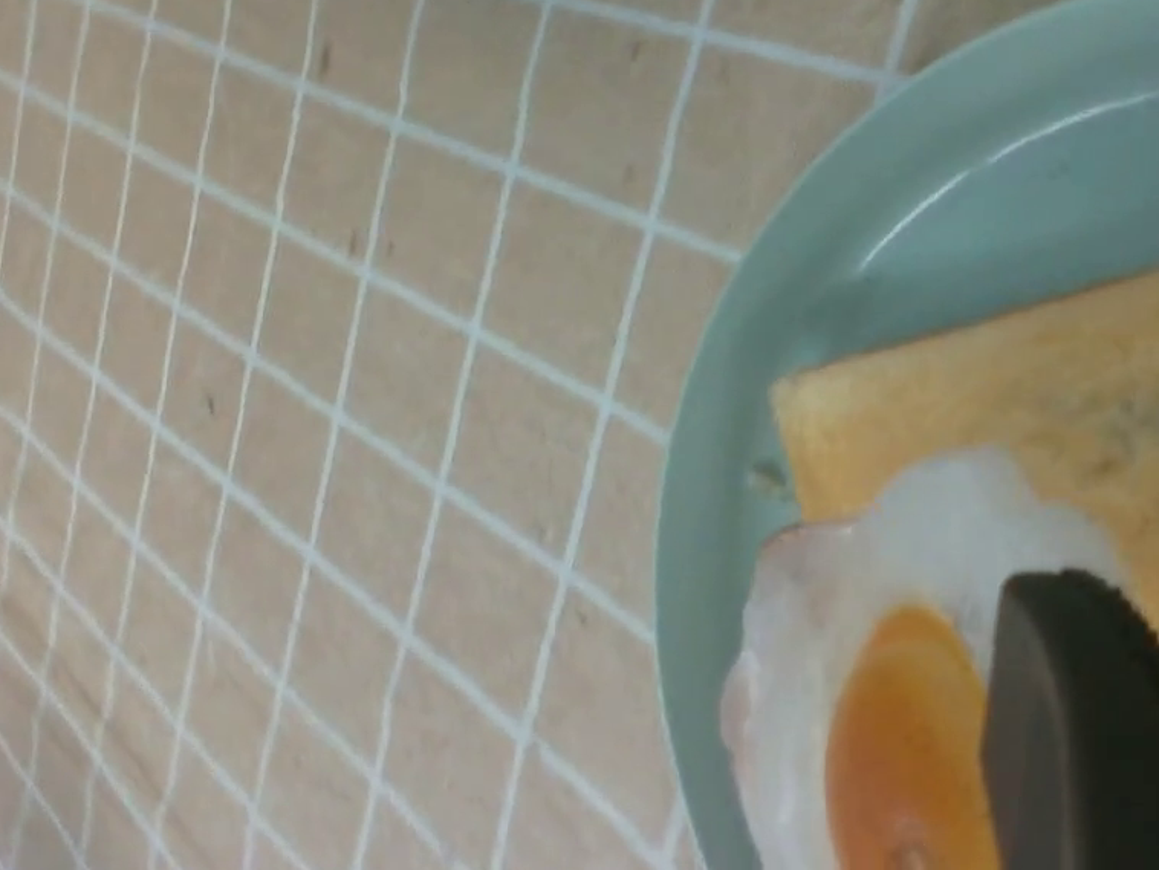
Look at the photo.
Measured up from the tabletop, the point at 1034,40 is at 2cm.
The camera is 21cm above the tabletop.
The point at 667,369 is 0cm above the tabletop.
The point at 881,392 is 2cm above the tabletop.
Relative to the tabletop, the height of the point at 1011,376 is 2cm.
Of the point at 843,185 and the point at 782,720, the point at 782,720 is higher.
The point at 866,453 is 2cm above the tabletop.
